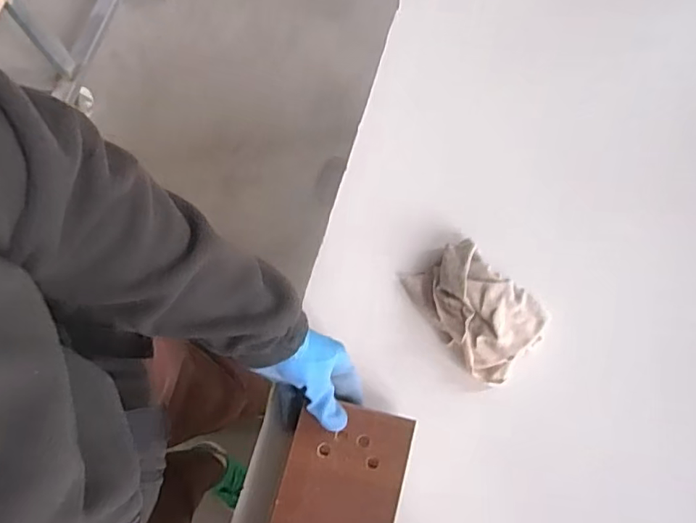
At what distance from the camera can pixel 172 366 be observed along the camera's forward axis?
0.646m

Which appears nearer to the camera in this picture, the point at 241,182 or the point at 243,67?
the point at 241,182

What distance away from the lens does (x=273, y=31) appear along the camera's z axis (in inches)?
72.64

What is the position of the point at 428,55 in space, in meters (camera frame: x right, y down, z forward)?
(0.113, -0.288, 0.785)

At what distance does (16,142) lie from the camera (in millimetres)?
299

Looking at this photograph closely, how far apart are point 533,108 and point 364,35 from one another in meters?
1.122

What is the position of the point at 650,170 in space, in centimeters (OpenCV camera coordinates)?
(40.4, -12.1, 73.0)

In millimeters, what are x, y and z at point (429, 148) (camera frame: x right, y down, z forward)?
(114, -157, 771)

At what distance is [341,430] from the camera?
0.530 metres

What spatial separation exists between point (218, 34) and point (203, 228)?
1.610m

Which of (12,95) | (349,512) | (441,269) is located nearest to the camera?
(12,95)

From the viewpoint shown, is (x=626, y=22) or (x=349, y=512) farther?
(x=626, y=22)

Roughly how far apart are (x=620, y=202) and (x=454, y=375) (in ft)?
1.177

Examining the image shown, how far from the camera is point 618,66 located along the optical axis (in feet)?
2.568

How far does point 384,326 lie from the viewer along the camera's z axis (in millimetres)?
615

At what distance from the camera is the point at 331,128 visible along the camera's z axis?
5.117 feet

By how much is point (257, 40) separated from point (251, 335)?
1.589 metres

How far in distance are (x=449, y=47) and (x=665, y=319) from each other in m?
0.470

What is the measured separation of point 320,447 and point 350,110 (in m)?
1.240

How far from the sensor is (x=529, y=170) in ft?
2.568

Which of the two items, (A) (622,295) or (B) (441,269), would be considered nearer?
(B) (441,269)

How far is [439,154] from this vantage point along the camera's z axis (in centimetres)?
77.5

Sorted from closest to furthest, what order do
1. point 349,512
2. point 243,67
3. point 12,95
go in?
point 12,95 < point 349,512 < point 243,67
